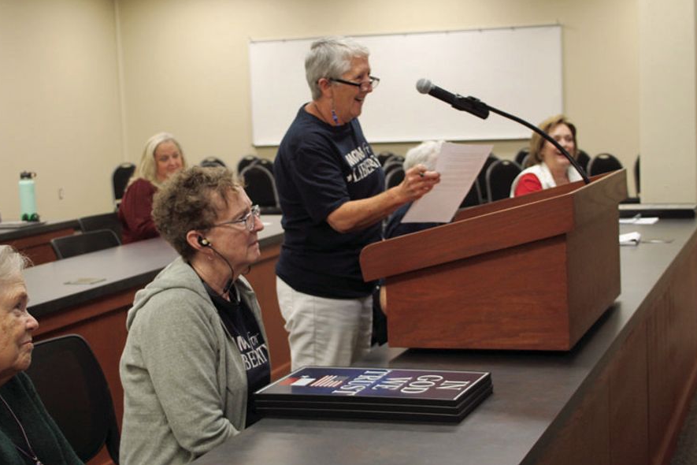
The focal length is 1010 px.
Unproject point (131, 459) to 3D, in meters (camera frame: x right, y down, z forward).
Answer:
(-0.45, 0.47, 2.09)

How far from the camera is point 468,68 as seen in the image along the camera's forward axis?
11515mm

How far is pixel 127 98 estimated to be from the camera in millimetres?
13051

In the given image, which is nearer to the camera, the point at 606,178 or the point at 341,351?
the point at 606,178

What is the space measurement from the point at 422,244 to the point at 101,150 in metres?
10.9

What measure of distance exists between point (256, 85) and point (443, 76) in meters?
2.35

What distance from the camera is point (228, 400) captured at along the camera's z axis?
2.17 meters

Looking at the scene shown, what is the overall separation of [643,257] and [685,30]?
7.04 ft

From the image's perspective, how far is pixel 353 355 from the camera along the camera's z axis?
10.3 feet

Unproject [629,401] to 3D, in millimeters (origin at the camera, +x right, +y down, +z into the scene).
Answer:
(817, 491, 2908)

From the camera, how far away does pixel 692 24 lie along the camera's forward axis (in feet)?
17.5

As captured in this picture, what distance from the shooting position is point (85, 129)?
40.3 ft

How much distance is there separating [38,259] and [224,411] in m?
4.67

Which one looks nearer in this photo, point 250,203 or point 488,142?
point 250,203

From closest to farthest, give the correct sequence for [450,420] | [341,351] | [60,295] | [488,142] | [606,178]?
1. [450,420]
2. [606,178]
3. [341,351]
4. [60,295]
5. [488,142]

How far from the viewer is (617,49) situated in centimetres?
1109

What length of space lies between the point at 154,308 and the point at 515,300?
768 mm

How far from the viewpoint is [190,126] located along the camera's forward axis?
42.1ft

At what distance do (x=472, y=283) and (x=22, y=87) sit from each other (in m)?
9.92

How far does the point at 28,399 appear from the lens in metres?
1.95

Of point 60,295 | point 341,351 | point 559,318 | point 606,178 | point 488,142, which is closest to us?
point 559,318

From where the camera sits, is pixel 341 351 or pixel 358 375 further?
pixel 341 351

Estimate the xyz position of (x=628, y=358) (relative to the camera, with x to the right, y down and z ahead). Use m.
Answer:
(0.81, 0.37, 2.90)
